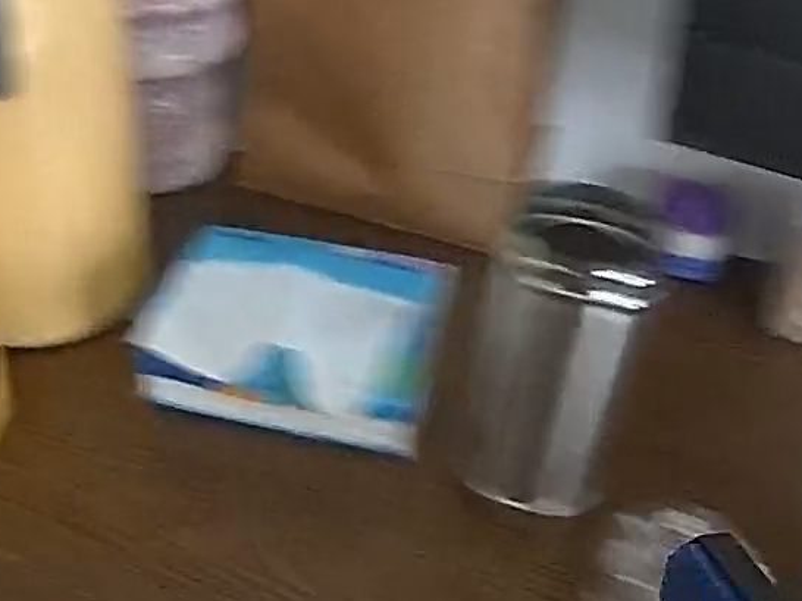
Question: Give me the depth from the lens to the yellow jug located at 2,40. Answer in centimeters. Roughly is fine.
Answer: 37 centimeters

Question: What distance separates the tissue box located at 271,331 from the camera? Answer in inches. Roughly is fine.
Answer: 16 inches

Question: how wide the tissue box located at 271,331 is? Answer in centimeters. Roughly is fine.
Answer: 13 centimeters

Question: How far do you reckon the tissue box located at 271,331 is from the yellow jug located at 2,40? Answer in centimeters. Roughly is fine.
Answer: 17 centimeters

